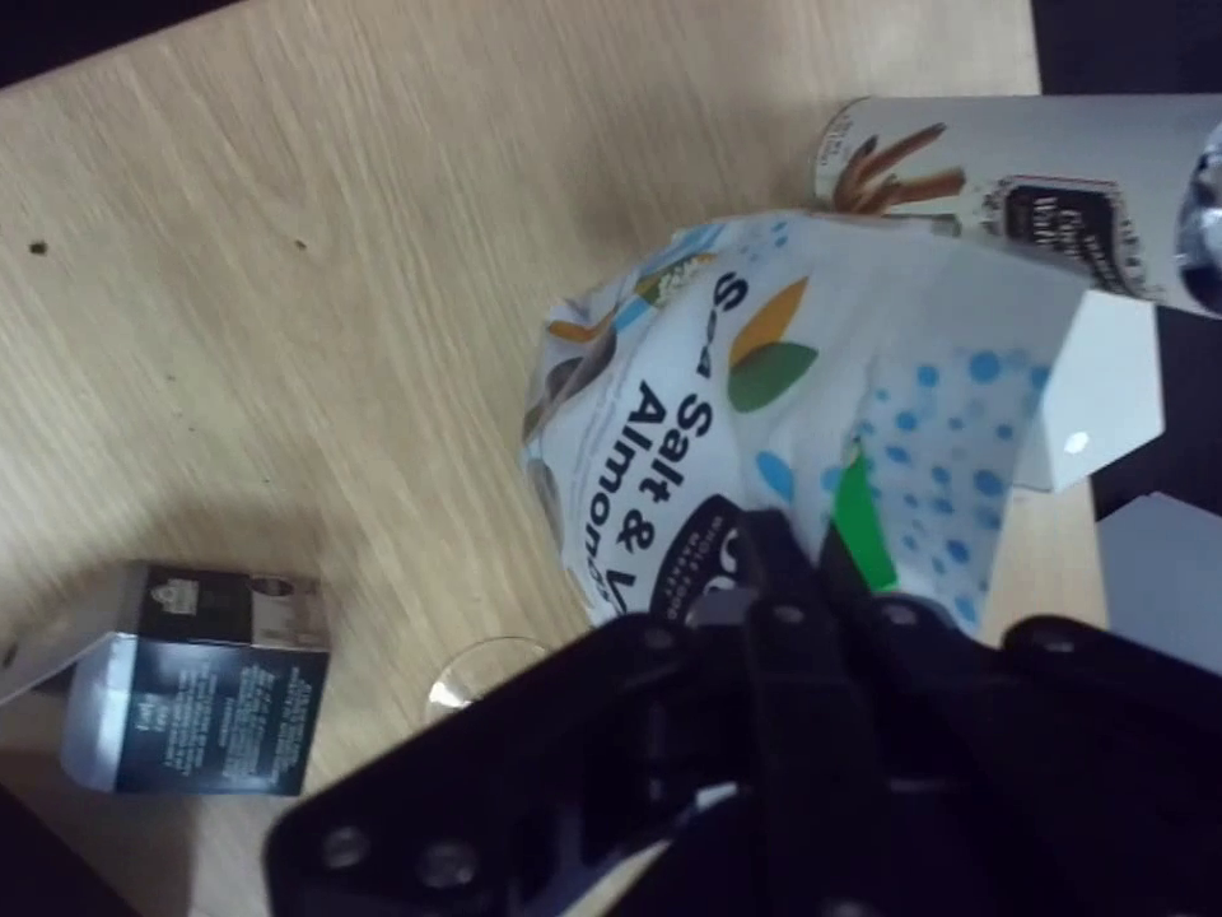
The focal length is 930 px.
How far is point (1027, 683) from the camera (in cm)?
11.0
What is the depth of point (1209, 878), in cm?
7.4
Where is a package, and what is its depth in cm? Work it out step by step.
Location: (187, 647)
Opposite edges: (0, 664), (320, 695)
Span in the image = √((320 - 0)² + (695 - 664)²) = 321 px
True span ≈ 13.0 cm
Distance from the camera = focal length · true span / span in the image = 930 · 13.0 / 321 = 37.7 cm
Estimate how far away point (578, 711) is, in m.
0.104
